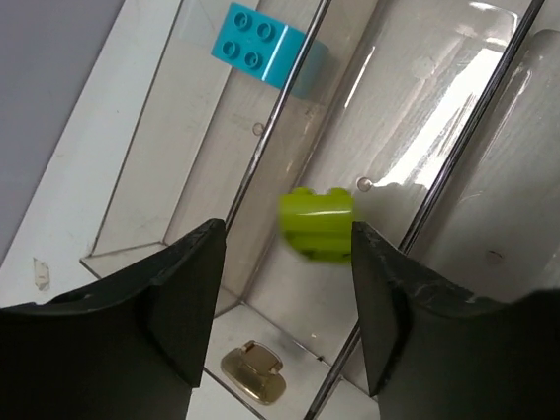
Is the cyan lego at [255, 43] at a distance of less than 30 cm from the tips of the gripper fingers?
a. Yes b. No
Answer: a
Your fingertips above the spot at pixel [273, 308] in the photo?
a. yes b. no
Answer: a
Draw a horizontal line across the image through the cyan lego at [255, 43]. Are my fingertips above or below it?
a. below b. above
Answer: a
